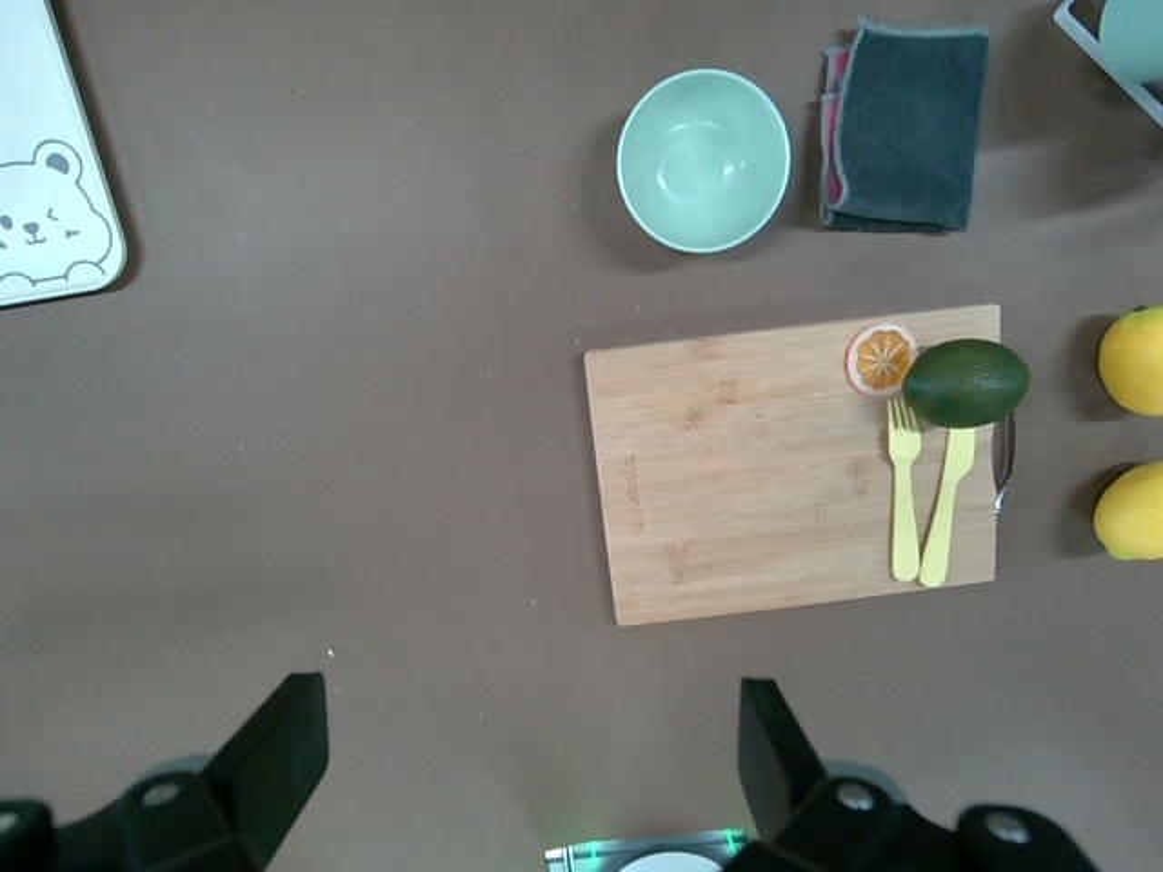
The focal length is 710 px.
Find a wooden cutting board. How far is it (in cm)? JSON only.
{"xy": [745, 471], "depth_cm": 58.0}
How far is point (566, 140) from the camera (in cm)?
53.4
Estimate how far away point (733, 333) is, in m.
0.57
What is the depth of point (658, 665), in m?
0.63
